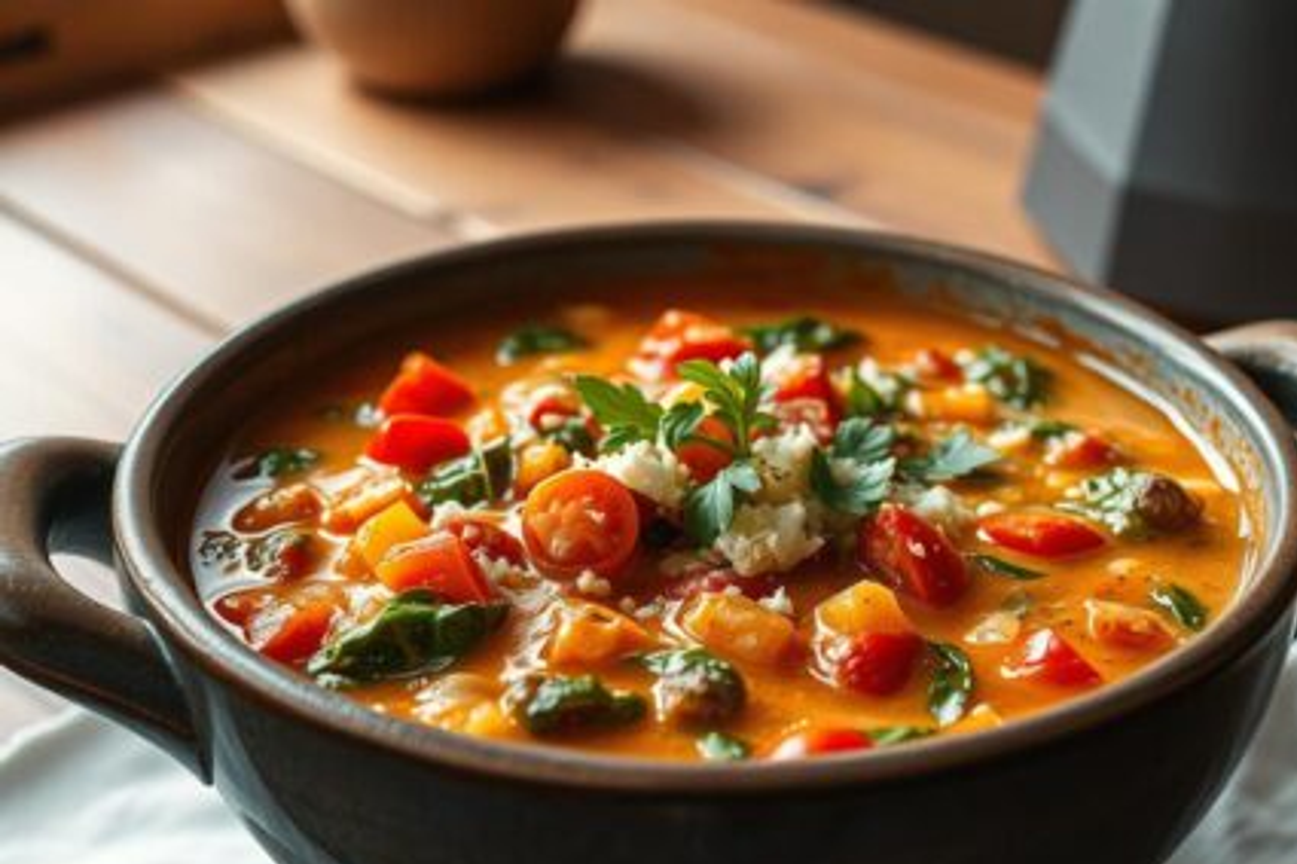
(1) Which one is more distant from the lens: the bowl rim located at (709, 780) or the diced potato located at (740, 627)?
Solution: diced potato
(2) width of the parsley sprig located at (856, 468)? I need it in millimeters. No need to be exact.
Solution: 18
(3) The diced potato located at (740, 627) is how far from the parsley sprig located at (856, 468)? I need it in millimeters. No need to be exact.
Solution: 47
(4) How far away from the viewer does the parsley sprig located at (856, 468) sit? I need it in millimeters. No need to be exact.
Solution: 600
